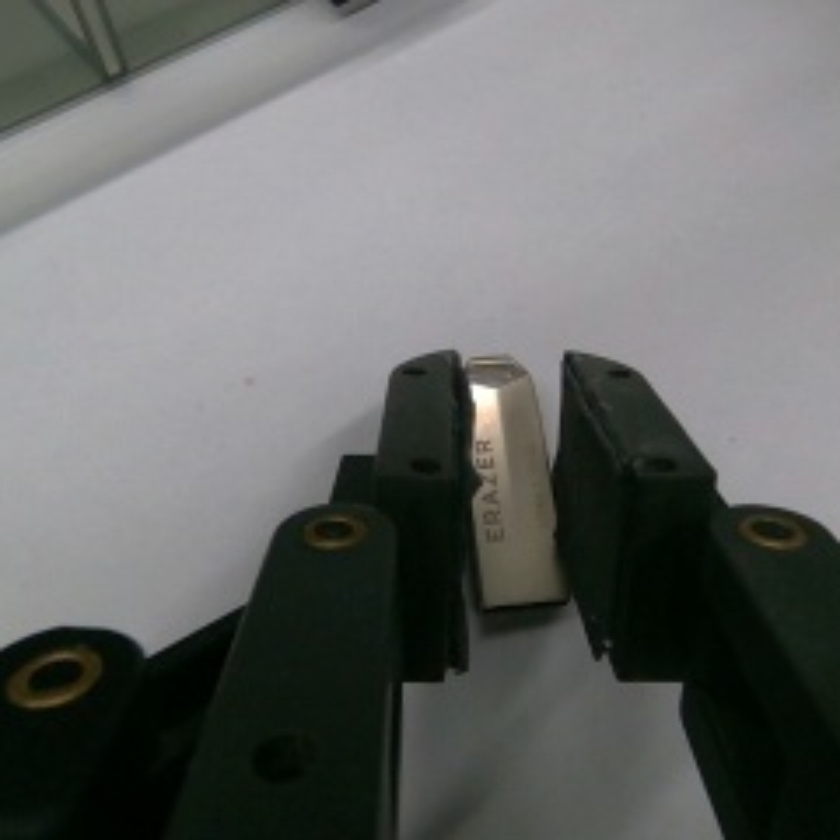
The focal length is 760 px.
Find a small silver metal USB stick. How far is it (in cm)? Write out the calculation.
Position in the image: (512, 509)
Opposite edges: (495, 359), (523, 602)
Size in pixels = √((523 − 495)² + (602 − 359)²) = 245 px
Actual size ≈ 3.3 cm
Depth = focal length × actual size / size in pixels = 760 × 3.3 / 245 = 10.2 cm
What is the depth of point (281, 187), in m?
0.138
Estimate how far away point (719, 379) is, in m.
0.124
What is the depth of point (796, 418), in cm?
12.1
